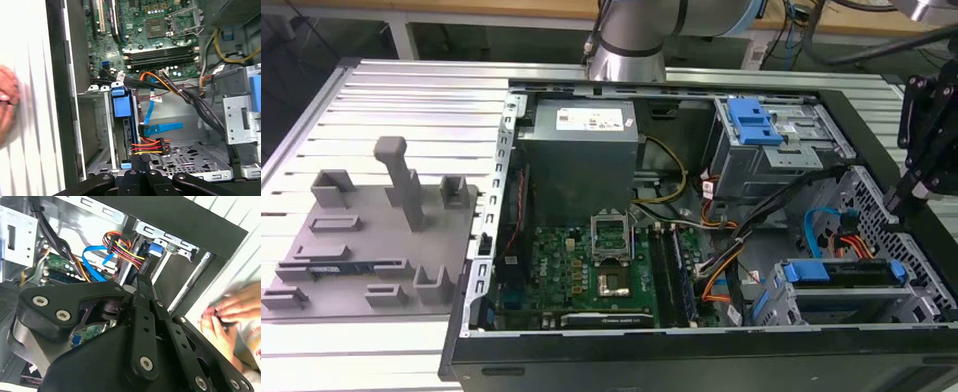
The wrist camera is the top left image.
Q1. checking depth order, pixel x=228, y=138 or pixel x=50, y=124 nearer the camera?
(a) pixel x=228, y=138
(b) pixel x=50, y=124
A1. (a) pixel x=228, y=138

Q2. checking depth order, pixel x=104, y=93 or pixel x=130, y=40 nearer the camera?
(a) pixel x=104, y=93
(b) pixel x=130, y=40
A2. (a) pixel x=104, y=93

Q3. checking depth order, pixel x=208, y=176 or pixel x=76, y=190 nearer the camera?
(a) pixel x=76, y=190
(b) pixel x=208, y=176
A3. (a) pixel x=76, y=190

